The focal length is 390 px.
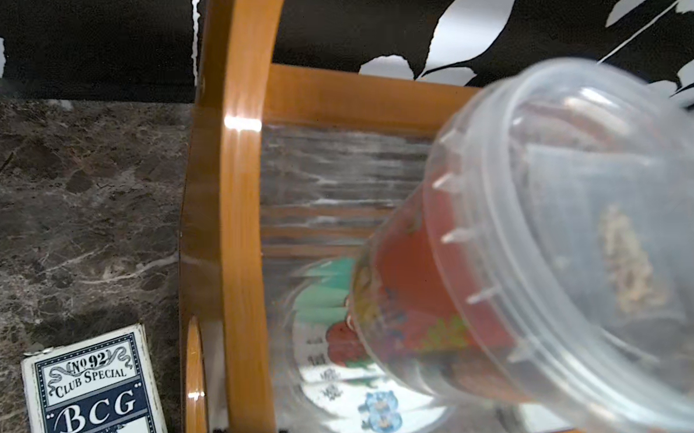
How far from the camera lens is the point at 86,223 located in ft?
0.774

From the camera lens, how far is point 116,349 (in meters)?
0.201

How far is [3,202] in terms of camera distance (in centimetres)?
21.7

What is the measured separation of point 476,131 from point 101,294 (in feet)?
0.788

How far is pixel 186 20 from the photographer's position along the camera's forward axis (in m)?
0.280

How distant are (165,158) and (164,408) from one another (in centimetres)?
16.7

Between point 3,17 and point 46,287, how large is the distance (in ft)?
0.589

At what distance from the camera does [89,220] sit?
238 millimetres

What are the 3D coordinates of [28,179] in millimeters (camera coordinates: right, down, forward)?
(-217, -24, 230)

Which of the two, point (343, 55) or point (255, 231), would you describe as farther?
point (343, 55)

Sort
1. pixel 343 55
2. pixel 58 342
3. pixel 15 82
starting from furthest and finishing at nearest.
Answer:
pixel 343 55 → pixel 15 82 → pixel 58 342

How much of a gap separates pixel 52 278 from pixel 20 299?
0.021m

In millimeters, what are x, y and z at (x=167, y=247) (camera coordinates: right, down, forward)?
(-126, 20, 255)

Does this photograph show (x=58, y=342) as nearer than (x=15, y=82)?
Yes

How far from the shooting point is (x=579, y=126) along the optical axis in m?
0.090

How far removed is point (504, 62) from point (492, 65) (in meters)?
0.012

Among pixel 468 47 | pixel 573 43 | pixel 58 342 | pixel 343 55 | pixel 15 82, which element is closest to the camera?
pixel 58 342

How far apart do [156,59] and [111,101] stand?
0.161 ft

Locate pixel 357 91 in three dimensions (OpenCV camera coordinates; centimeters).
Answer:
(0.2, -4.6, 16.3)

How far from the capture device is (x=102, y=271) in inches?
9.02

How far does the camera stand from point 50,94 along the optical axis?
10.36 inches

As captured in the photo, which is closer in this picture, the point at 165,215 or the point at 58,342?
the point at 58,342

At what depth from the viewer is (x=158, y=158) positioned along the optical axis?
277 mm
